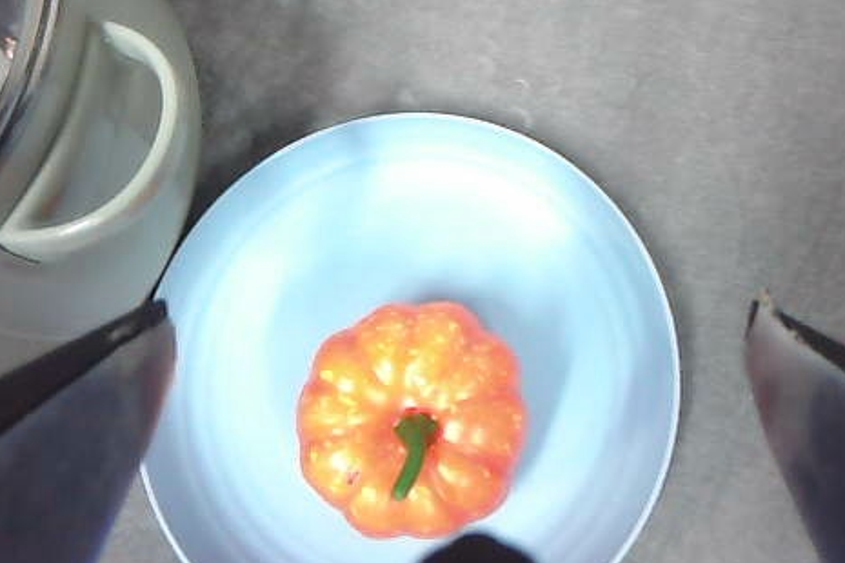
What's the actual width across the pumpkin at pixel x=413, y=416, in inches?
Approximately 2.9 inches.
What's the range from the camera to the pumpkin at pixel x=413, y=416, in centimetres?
Estimated at 26.4 centimetres.
